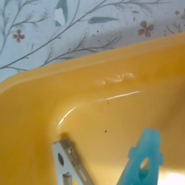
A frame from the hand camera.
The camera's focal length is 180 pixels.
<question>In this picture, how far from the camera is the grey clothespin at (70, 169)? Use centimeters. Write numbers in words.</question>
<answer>seventeen centimetres</answer>
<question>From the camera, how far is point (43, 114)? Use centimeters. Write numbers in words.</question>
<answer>seventeen centimetres</answer>
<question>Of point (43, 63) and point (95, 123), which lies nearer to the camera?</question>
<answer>point (95, 123)</answer>
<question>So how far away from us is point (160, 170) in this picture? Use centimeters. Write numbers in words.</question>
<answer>fourteen centimetres</answer>
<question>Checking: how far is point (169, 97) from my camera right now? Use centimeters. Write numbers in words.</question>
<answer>fourteen centimetres</answer>
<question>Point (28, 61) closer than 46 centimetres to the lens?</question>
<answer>yes</answer>
